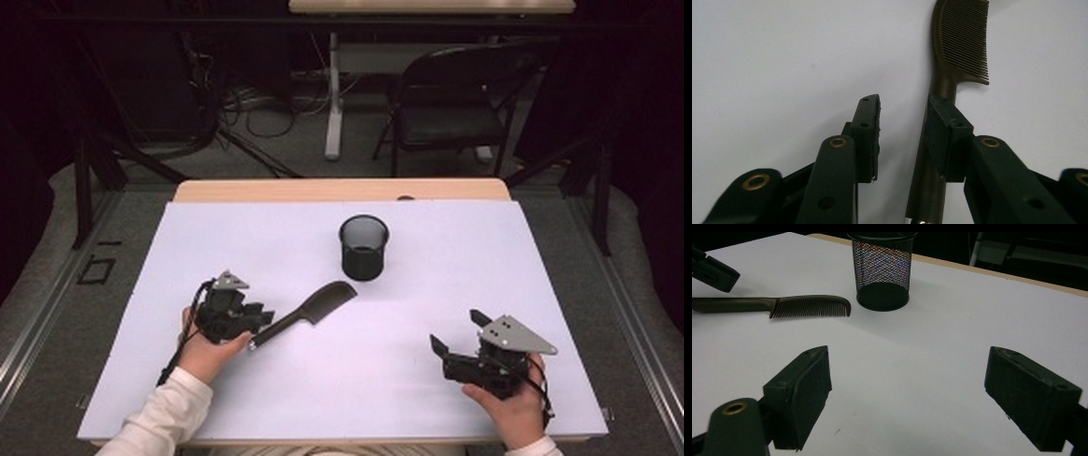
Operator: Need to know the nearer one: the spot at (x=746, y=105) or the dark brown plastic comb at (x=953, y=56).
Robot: the spot at (x=746, y=105)
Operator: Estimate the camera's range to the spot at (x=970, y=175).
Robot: about 7.4cm
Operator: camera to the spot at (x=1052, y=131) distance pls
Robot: about 15.5cm
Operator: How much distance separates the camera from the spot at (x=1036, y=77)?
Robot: about 17.5cm
